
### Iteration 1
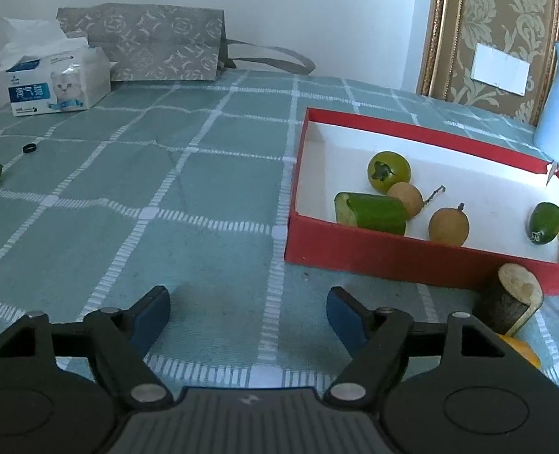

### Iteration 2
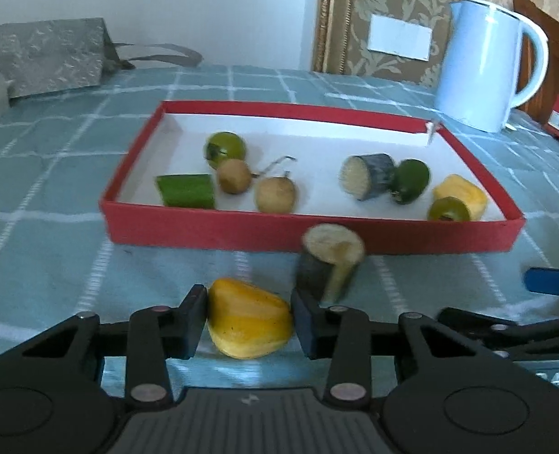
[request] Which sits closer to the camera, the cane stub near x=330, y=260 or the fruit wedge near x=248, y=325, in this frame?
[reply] the fruit wedge
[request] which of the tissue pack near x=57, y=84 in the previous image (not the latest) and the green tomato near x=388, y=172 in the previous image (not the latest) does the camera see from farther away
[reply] the tissue pack
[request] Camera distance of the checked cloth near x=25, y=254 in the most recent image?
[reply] 18.3 cm
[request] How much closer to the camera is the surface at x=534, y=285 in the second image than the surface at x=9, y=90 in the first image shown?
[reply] 12.3 cm
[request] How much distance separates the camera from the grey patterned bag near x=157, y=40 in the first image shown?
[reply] 44.4 cm
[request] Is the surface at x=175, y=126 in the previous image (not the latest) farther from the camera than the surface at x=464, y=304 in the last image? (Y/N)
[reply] Y
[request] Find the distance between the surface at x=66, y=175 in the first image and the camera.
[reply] 24.7 cm
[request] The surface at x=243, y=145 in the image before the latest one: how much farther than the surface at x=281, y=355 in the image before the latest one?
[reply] 17.3 cm
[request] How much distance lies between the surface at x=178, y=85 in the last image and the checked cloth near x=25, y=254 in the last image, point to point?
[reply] 39.0 cm
